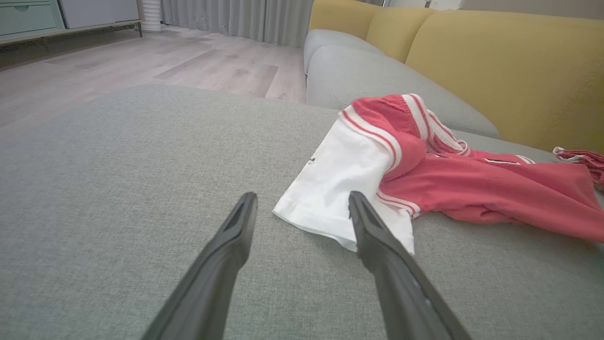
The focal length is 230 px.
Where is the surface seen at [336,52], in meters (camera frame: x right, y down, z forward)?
(0.176, -0.655, 1.166)

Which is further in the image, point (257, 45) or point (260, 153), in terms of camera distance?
point (257, 45)

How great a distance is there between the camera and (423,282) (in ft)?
0.208

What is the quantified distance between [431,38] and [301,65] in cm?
148.7

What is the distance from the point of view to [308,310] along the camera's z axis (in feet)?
0.507

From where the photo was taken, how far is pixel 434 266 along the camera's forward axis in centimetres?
19.1

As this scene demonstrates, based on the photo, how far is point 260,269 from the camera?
168 millimetres

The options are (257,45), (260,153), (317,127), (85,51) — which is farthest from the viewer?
(257,45)

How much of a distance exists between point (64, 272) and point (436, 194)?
0.309 metres

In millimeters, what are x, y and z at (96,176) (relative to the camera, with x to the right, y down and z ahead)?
(-191, -4, 207)

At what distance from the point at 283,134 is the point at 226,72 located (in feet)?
5.963

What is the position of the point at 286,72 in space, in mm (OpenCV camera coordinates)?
(-148, -1006, 2119)

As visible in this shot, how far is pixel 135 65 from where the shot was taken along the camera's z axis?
1593 mm

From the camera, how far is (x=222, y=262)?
69 millimetres

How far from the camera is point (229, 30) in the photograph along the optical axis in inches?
128.86

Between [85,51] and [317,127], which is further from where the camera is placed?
[85,51]

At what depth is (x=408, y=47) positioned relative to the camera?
4.962 ft

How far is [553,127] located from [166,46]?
278.4 centimetres

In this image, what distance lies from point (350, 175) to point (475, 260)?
0.137 m

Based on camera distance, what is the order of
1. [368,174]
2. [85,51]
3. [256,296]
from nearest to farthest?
[256,296], [368,174], [85,51]

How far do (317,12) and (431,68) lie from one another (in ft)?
6.034

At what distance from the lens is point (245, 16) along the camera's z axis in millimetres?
3170

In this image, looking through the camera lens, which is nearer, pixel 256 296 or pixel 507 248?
pixel 256 296
